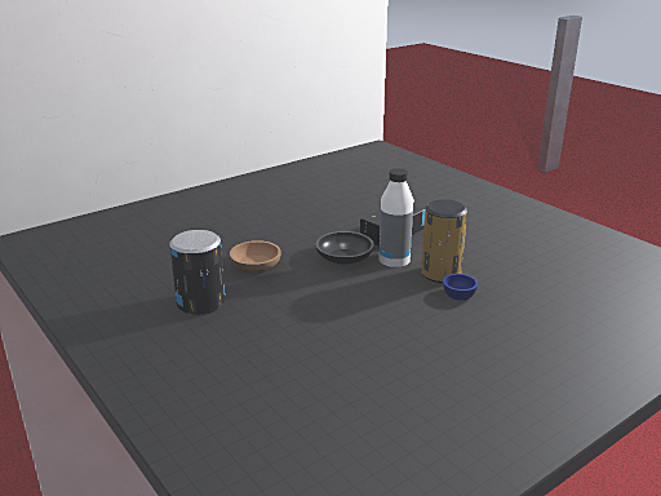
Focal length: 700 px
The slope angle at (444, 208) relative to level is 2 deg.
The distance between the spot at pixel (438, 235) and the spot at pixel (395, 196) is 97 millimetres.
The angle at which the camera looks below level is 27 deg.
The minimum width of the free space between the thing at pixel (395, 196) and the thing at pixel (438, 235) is 29 millimetres.
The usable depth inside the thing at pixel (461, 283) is 19 millimetres.
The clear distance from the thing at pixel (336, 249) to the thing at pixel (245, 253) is 61 millimetres.
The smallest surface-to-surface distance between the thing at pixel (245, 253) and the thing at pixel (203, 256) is 64 millimetres.
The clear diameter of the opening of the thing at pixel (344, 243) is 90 millimetres.
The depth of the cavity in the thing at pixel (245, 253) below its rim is 20 millimetres.
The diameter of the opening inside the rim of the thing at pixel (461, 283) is 47 millimetres.
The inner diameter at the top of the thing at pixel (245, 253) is 78 millimetres.
